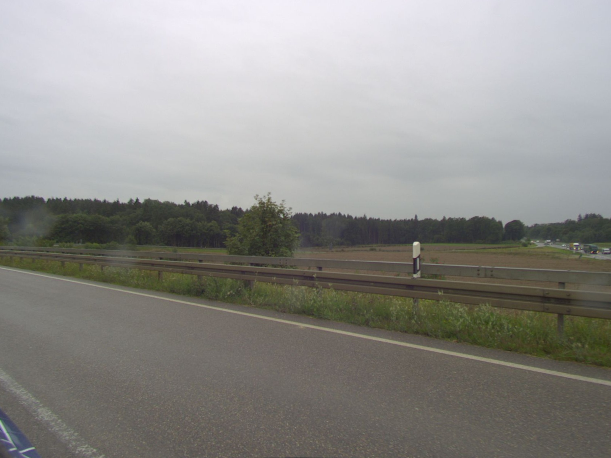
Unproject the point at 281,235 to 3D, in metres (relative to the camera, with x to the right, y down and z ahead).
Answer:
(-0.97, 0.25, 15.26)

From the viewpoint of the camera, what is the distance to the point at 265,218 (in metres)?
15.9

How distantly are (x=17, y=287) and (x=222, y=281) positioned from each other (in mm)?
6458

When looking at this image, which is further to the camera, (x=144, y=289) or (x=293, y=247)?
(x=293, y=247)

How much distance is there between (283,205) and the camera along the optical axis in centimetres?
1618

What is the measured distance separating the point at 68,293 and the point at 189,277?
3020mm

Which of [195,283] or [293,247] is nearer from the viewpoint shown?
[195,283]

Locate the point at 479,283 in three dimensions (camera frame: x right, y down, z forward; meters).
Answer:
(2.43, 0.73, 5.38)

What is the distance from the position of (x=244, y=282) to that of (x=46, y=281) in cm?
800

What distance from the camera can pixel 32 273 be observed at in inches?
612

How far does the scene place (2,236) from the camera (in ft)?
151

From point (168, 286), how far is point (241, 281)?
7.22ft

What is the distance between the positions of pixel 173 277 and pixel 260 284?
4.38m

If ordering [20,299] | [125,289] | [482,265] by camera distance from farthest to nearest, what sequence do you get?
[125,289], [20,299], [482,265]

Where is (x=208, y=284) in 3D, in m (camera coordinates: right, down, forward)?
(-2.35, 1.30, 9.14)

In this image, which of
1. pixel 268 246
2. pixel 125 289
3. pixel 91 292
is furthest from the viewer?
pixel 268 246

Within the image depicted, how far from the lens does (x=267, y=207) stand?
1569 centimetres

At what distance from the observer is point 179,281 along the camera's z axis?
10.8 meters

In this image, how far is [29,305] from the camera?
7993mm

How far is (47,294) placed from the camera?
32.0 ft

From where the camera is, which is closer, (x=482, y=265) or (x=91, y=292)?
(x=482, y=265)

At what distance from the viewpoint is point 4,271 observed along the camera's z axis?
16563 millimetres

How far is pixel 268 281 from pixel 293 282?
0.71 meters
